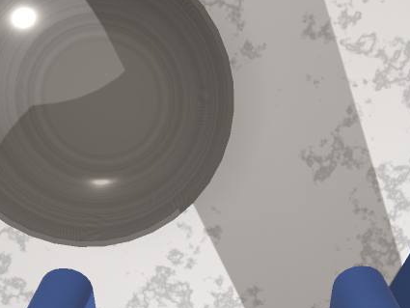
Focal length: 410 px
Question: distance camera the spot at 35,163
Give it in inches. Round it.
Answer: roughly 9 in

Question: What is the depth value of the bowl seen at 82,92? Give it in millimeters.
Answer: roughly 239 mm

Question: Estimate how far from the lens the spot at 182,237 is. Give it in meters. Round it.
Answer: roughly 0.25 m

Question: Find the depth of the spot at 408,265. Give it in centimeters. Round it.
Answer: roughly 75 cm

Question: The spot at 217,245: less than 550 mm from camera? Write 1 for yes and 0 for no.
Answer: 1

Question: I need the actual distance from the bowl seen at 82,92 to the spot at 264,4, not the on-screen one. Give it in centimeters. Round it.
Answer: roughly 12 cm

